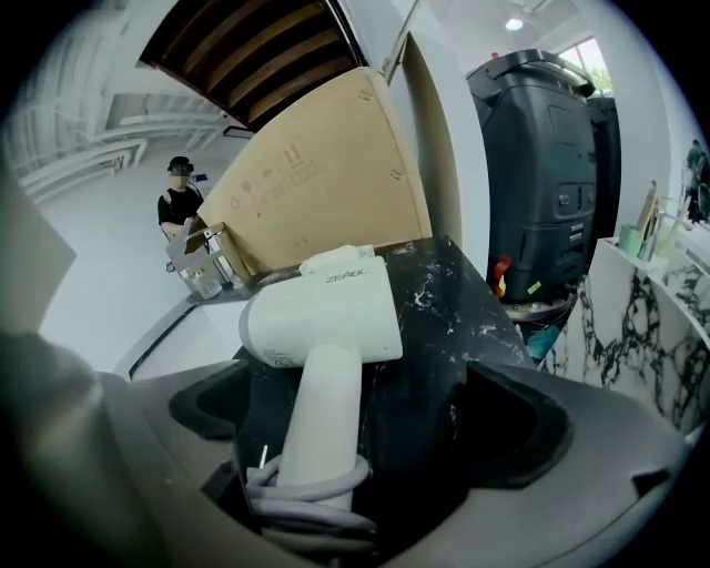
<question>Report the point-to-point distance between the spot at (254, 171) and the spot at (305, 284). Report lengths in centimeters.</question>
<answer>About 29.3 centimetres</answer>
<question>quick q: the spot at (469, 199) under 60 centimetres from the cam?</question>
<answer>Yes</answer>
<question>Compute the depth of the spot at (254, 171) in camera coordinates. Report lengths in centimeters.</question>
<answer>About 25.4 centimetres</answer>
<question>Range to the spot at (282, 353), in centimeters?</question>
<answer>About 11.0 centimetres</answer>
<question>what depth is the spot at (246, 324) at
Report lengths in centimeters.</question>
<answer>About 11.5 centimetres</answer>
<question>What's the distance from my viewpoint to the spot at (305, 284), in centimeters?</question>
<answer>About 11.3 centimetres</answer>
